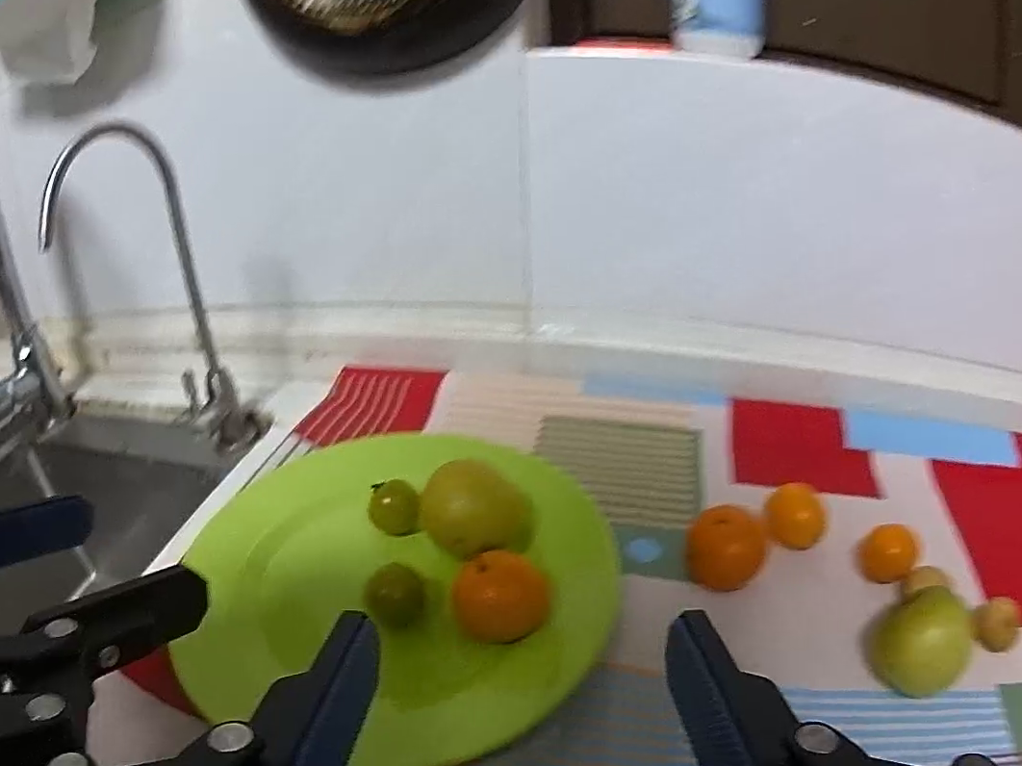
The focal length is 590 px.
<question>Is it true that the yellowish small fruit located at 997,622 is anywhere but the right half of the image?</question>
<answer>no</answer>
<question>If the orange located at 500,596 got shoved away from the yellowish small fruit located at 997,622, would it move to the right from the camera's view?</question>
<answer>no</answer>
